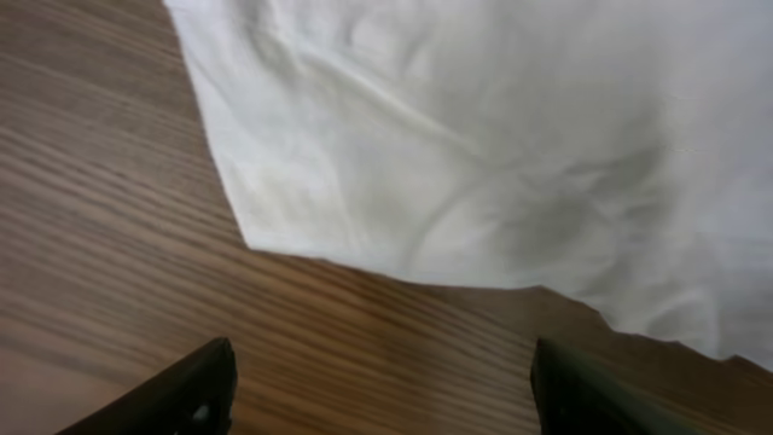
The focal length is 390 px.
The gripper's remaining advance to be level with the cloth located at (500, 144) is 7.2 cm.
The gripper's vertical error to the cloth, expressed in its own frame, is 3.3 cm up.
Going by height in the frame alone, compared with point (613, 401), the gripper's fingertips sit higher.
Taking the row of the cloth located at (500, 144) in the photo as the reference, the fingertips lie below it.
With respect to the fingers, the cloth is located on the right.
